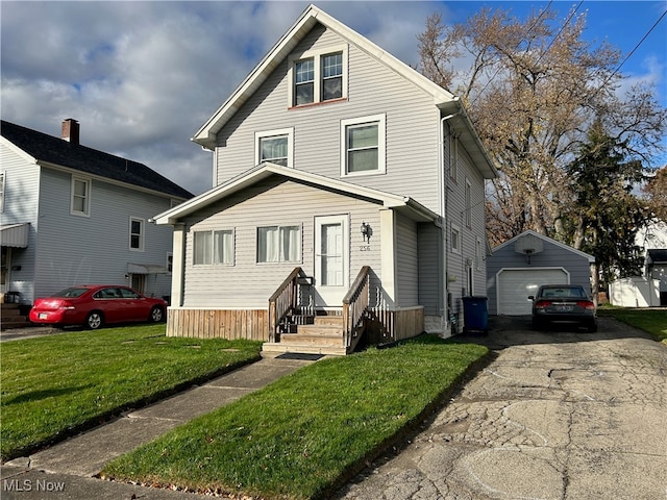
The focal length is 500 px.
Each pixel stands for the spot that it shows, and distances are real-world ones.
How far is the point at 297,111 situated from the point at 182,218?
5.02 metres

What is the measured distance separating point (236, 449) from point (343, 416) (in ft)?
4.42

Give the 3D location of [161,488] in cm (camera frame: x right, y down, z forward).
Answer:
(-150, 207, 434)

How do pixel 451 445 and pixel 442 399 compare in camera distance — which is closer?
pixel 451 445

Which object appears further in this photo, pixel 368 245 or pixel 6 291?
pixel 6 291

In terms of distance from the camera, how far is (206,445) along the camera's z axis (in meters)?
5.00

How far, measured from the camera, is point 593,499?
3906 mm

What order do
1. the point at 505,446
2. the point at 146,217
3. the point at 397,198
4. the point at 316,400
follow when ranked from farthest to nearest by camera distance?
the point at 146,217, the point at 397,198, the point at 316,400, the point at 505,446

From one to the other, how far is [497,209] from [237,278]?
26.3m

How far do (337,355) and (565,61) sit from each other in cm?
2426

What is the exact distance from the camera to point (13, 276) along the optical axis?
64.3 ft

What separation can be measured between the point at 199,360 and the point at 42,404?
109 inches

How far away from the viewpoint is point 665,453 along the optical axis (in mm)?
4859

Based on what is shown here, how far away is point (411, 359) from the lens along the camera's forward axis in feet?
28.7

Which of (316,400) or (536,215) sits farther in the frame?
(536,215)

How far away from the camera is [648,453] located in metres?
4.87

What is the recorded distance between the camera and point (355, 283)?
1063cm

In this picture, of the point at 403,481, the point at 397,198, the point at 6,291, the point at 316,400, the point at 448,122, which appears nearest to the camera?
the point at 403,481

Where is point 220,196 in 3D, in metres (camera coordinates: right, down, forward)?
(-2.89, -1.37, 12.73)

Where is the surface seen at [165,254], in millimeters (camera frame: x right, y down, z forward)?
(-8831, 246, 26156)

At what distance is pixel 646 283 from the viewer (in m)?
33.3

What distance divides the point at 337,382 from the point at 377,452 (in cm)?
235

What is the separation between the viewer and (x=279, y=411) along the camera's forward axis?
592cm
